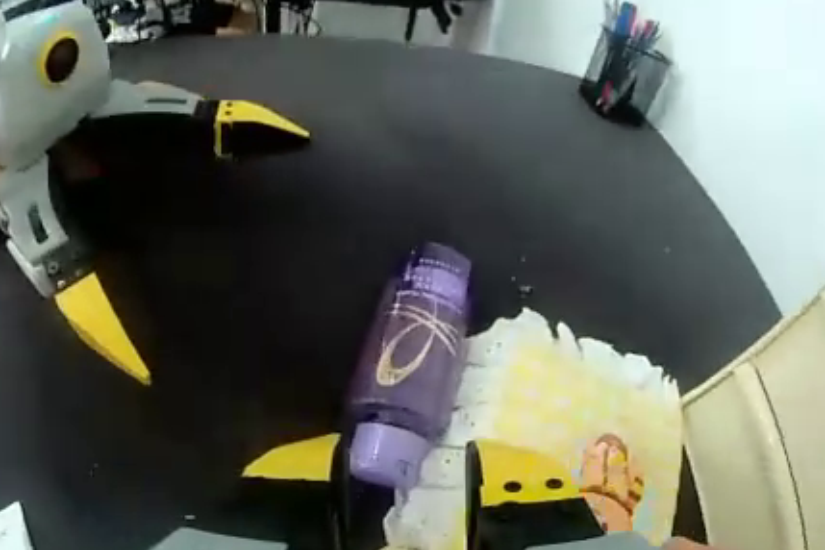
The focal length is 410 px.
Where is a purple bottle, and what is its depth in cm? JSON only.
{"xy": [402, 393], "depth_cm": 14.2}
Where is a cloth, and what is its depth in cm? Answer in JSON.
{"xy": [543, 389], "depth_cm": 15.9}
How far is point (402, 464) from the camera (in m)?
0.130
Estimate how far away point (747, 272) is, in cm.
28.5
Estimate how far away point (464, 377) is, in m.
0.161
